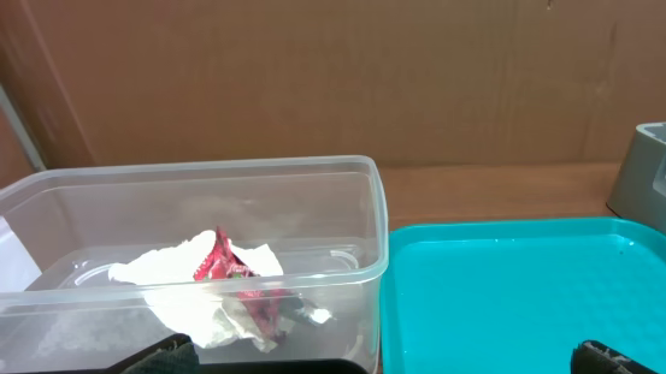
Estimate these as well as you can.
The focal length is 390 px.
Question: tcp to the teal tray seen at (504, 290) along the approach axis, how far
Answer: 22.0 cm.

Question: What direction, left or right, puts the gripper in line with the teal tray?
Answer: Right.

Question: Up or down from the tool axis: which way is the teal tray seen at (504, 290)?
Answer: Down.

